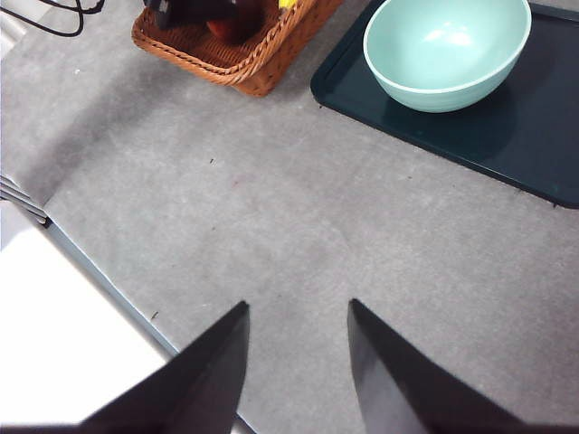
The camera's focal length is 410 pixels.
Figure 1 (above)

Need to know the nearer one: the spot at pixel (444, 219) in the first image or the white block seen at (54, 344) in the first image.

The spot at pixel (444, 219) in the first image

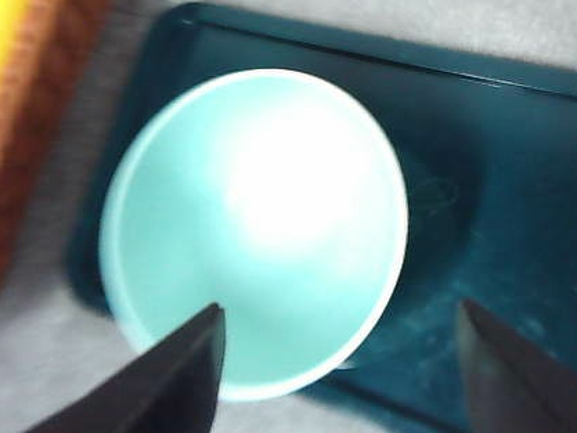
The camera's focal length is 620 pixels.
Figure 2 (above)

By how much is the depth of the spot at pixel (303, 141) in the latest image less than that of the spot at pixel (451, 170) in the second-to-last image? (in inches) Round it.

2 in

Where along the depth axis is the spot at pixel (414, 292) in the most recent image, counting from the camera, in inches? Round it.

10 in

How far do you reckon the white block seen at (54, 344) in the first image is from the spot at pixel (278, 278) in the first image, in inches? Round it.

9 in

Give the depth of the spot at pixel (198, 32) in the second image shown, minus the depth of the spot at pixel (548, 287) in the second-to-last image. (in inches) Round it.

2 in

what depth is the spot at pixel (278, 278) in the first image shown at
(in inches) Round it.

13 in

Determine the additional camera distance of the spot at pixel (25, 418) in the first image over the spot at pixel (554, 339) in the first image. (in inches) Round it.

4 in

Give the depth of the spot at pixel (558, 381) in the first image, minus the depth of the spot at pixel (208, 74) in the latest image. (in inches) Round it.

-3 in

